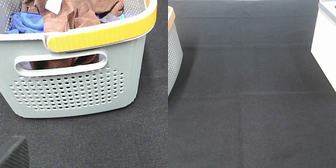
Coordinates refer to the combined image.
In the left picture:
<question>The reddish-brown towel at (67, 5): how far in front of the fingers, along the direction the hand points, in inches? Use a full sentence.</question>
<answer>In the gripper's forward direction, the gap from the tips to the reddish-brown towel at (67, 5) measures 15.2 in.</answer>
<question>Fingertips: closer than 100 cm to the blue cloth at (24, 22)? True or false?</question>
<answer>True.</answer>
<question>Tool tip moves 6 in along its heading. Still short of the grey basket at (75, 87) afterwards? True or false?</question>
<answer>True.</answer>
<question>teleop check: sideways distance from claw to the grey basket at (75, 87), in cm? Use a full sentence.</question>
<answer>The left/right displacement of the grey basket at (75, 87) relative to the tool tip is 3.1 cm left.</answer>
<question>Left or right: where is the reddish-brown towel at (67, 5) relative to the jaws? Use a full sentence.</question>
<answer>Relative to the gripper, the reddish-brown towel at (67, 5) is on the left.</answer>
